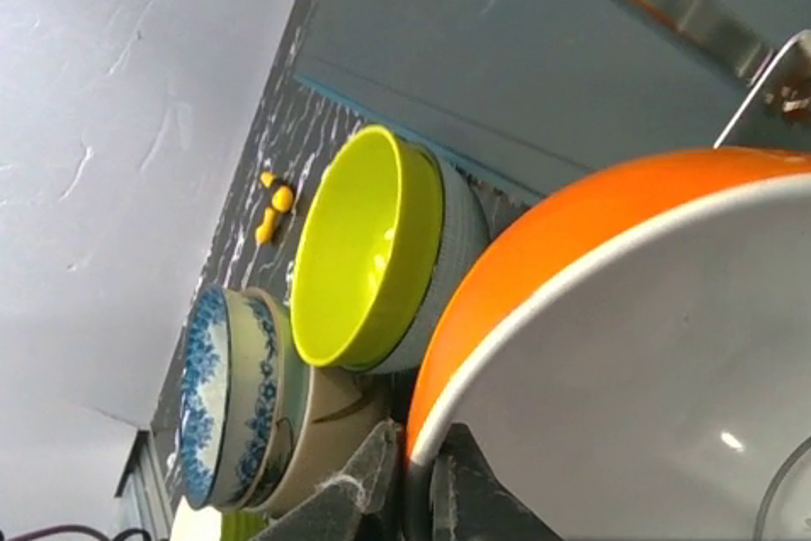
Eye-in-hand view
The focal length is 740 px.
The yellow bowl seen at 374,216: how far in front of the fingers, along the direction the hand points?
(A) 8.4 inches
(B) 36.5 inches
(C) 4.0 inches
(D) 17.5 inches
A

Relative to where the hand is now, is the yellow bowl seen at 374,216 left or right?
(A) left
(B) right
A

